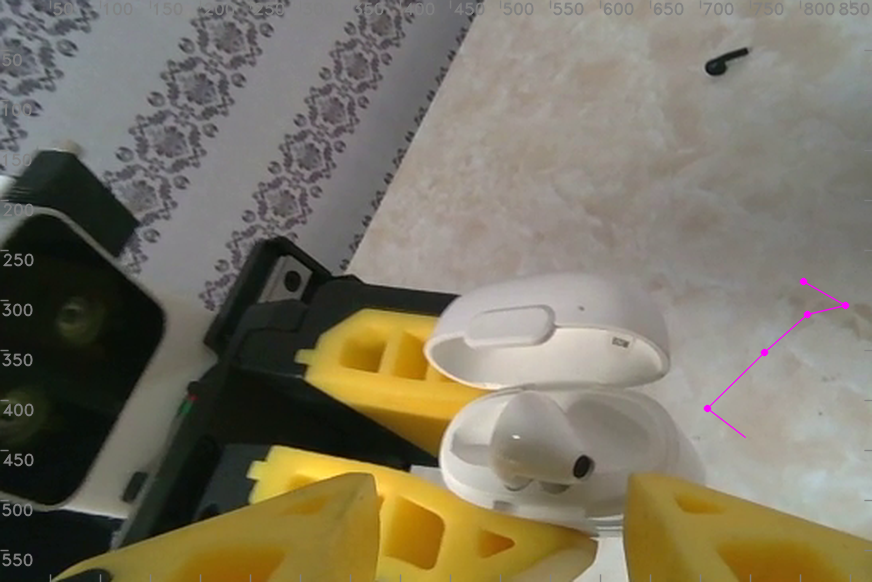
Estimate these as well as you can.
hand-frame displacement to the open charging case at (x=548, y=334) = 7 mm right, 20 mm up, 16 mm forward
